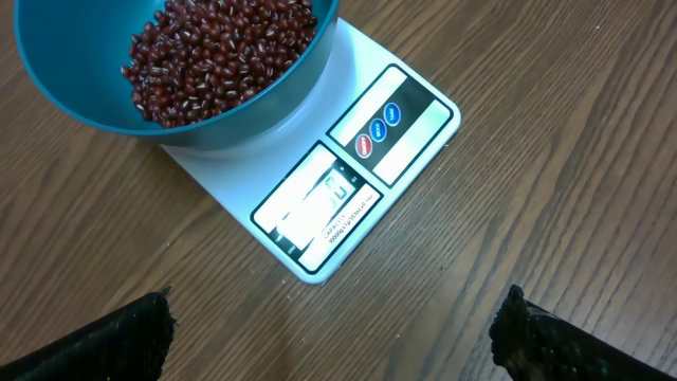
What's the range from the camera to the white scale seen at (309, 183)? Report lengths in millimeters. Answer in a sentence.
From the lens, the white scale is about 221 mm away.
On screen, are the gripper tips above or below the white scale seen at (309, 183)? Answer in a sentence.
In the shot, the gripper tips are below the white scale seen at (309, 183).
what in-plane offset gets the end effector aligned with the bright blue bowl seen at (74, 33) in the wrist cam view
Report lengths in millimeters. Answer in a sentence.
To line the gripper up with the bright blue bowl, it should move 152 mm left and 68 mm up.
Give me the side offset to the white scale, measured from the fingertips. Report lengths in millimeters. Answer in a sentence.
Taken left-right from the claw, the white scale is located 19 mm left.
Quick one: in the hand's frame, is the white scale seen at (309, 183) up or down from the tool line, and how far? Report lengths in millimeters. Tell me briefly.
Move 20 mm down.
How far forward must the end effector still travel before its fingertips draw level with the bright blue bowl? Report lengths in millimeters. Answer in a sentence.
The axial distance from the jaws to the bright blue bowl is 144 mm.
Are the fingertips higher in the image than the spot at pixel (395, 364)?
Yes.
